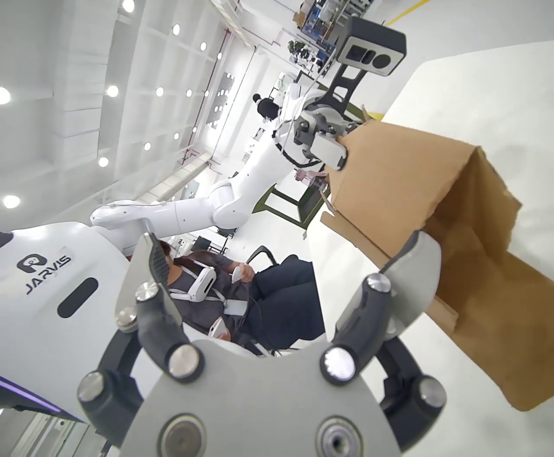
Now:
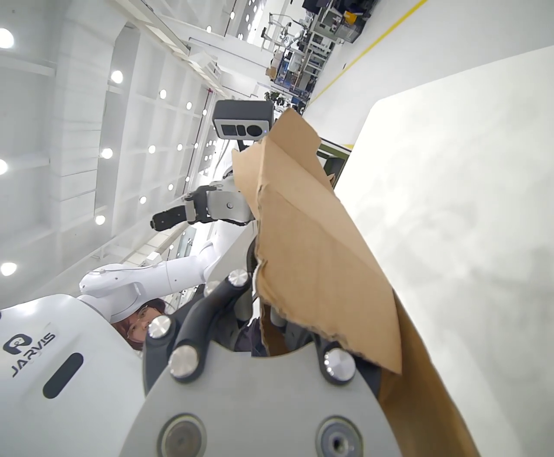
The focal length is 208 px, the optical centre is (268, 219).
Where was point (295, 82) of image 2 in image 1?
[325, 34]
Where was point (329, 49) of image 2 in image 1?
[368, 1]
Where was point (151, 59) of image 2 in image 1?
out of view
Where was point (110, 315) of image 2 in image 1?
[122, 248]
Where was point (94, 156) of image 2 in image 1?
[99, 93]
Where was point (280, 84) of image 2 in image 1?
[307, 33]
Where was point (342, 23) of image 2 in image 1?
out of view
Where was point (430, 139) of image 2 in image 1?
[479, 108]
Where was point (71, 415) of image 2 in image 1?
[83, 336]
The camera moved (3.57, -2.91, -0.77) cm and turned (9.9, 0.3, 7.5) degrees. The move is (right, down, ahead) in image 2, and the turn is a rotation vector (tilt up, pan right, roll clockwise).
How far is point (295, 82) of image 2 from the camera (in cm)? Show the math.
Match in image 1: (325, 34)
Lens distortion: too large to triangulate
Depth ≈ 494.7 cm
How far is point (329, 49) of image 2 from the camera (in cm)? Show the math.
Match in image 1: (368, 1)
Lens distortion: too large to triangulate
Depth ≈ 434.7 cm
